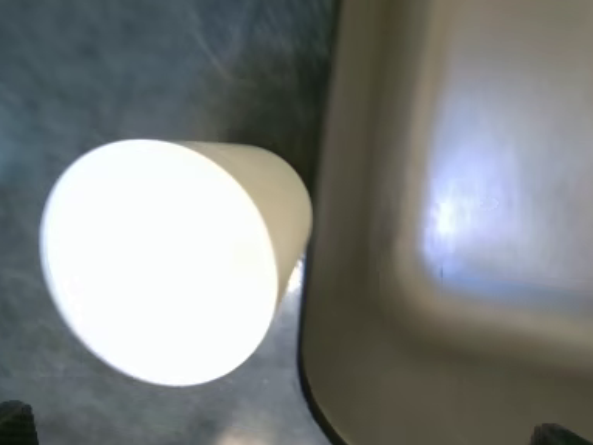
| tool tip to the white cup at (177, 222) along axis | 2 in. |
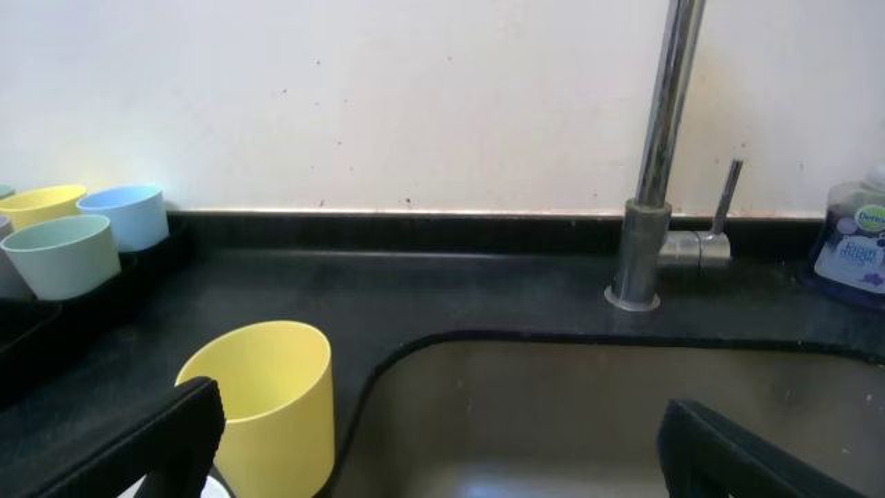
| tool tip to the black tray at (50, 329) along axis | 8 in. |
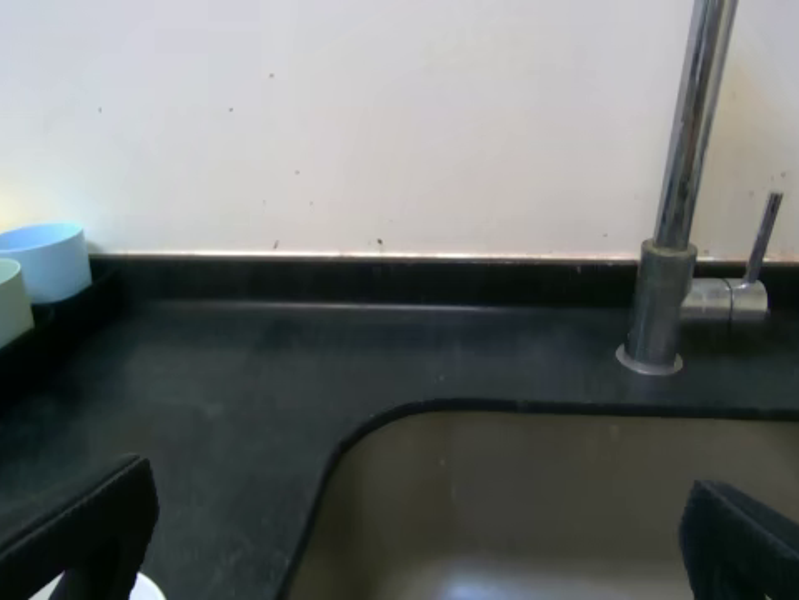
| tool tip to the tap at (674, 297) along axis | 11 in. |
